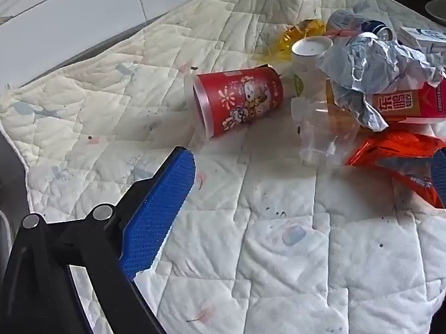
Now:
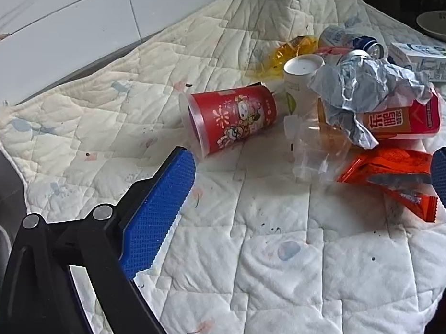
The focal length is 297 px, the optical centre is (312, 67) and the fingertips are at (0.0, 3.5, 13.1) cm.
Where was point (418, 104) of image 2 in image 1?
[428, 86]
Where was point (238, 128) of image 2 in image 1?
[244, 110]
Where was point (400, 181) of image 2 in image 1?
[409, 166]
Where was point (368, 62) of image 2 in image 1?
[378, 42]
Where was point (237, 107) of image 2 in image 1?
[243, 88]
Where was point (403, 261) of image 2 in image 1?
[412, 248]
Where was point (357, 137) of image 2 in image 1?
[367, 119]
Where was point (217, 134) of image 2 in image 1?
[223, 116]
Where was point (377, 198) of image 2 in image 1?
[385, 183]
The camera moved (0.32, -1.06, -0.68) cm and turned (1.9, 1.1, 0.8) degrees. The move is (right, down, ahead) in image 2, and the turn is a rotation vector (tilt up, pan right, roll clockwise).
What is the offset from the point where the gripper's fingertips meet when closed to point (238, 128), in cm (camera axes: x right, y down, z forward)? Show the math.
Same point in image 1: (244, 110)
Lens distortion: small
Without the rotation = (244, 110) rotated by (-1.9, -1.1, -0.8) degrees = (238, 121)
Shift in y = 121 − 128 = -7 px, too small to triangulate
Depth ≈ 35.1 cm
Right of the camera ≈ -9.1 cm
Down from the camera ≈ 7.6 cm
Offset = (right, down, depth) − fingertips = (-9.1, 7.6, 35.1) − (0.0, 3.5, 13.1) = (-9.1, 4.1, 22.0) cm
Is that point where the fingertips would close? no
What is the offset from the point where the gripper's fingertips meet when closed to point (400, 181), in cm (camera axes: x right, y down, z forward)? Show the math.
Same point in image 1: (409, 166)
Lens distortion: too large to triangulate
Depth ≈ 25.6 cm
Right of the camera ≈ 8.3 cm
Down from the camera ≈ 10.8 cm
Offset = (right, down, depth) − fingertips = (8.3, 10.8, 25.6) − (0.0, 3.5, 13.1) = (8.3, 7.3, 12.5) cm
Is that point where the fingertips would close? no
